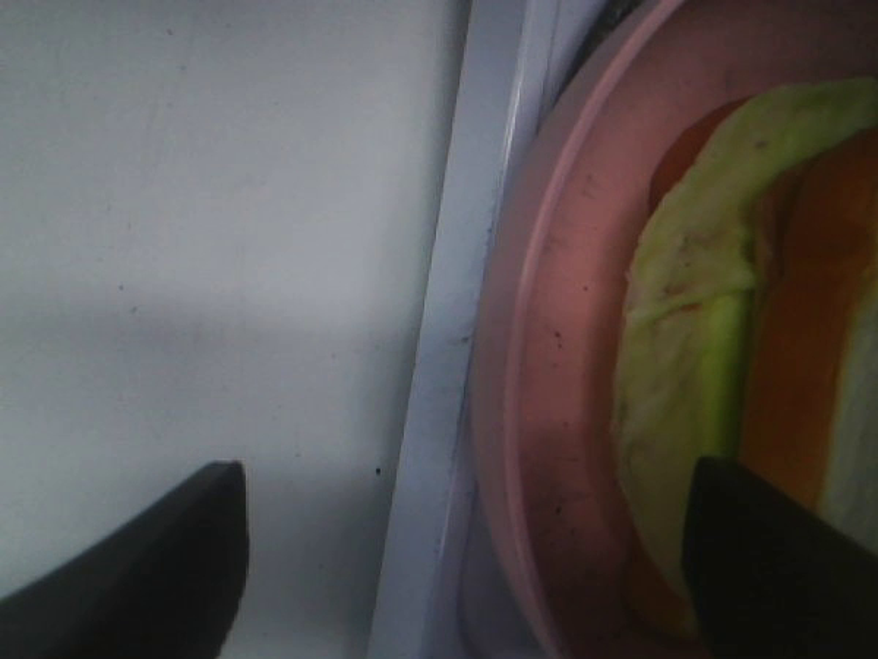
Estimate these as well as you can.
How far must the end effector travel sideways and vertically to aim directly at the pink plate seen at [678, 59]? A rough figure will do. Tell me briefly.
2 in right and 3 in up, roughly.
